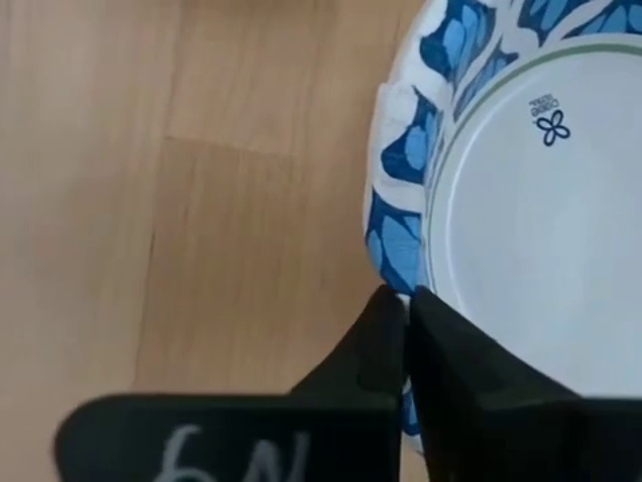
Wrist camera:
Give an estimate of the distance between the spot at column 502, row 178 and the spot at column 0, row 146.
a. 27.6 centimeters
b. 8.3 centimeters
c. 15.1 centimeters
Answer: c
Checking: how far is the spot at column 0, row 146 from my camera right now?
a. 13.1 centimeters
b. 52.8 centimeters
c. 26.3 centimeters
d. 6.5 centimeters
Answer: a
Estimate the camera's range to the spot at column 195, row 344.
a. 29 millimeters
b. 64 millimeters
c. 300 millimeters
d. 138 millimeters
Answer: d
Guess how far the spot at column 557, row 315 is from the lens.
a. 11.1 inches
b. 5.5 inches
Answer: b
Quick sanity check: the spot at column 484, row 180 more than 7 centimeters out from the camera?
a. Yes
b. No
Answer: a
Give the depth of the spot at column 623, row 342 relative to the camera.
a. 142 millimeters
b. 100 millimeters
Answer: a
